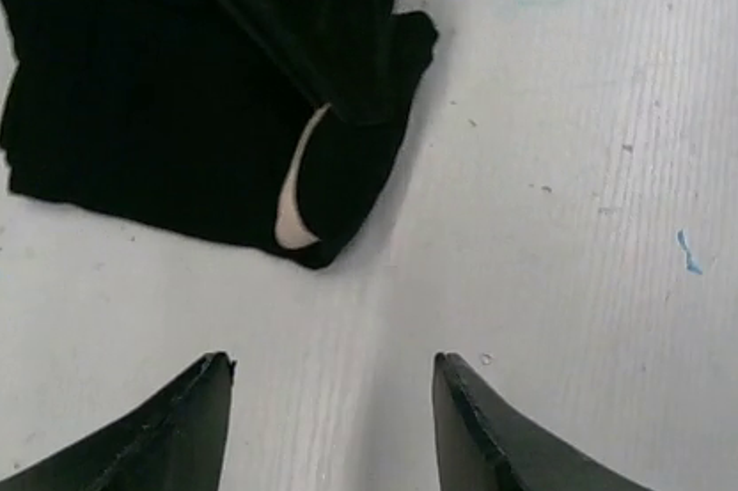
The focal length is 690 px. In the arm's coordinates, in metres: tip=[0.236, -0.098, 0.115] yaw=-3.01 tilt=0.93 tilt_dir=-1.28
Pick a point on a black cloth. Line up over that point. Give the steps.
Black cloth: pixel (146, 114)
Going straight down, the gripper lands at: (405, 341)
Gap right in the picture ≈ -0.100 m
Gap up in the picture ≈ 0.087 m
Picture right, in the arm's axes = (cos(yaw), sin(yaw)) = (cos(-3.01), sin(-3.01)) = (-0.991, -0.131)
Picture up, in the arm's axes = (-sin(yaw), cos(yaw)) = (0.131, -0.991)
Move = gap right × picture right + gap up × picture up = -0.100 × (-0.991, -0.131) + 0.087 × (0.131, -0.991) = (0.110, -0.073) m
Target = tip + move = (0.236, -0.098) + (0.110, -0.073) = (0.346, -0.171) m
Distance to move = √(0.110² + (-0.073)²) = 0.132 m
Lined up already (within 0.02 m)? 0.132 ≥ 0.02, so no
